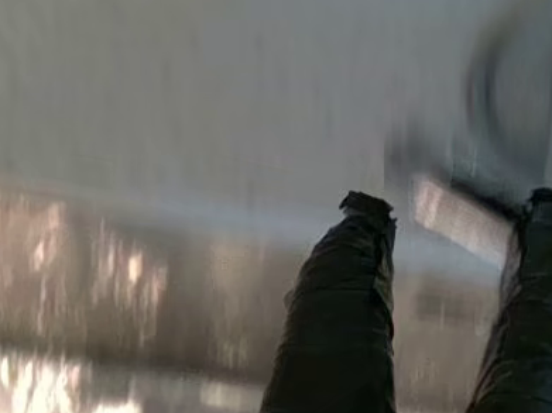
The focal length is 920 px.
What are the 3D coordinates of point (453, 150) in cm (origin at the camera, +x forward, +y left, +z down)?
(24.6, -4.7, -1.4)

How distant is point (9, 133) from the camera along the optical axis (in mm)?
237

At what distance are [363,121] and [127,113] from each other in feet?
0.200

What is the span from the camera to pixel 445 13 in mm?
254

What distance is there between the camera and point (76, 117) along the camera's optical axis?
0.240 m

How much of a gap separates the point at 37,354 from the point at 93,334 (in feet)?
0.168

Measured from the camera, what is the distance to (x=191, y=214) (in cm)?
23.7

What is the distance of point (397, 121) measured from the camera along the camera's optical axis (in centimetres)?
24.7

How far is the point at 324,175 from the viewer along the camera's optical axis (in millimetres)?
242

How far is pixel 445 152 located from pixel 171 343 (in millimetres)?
165

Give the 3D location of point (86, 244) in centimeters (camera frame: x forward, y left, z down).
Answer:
(25.8, 5.3, 1.1)

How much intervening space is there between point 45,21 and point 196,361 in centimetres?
19.6

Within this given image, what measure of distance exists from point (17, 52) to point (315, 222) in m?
0.087

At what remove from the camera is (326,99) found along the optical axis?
0.246 meters

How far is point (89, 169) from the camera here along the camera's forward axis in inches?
9.33

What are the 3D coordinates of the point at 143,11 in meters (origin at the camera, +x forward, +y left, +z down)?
(0.247, 0.035, -0.050)

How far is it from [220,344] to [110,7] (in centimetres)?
15.7

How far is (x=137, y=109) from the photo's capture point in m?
0.241
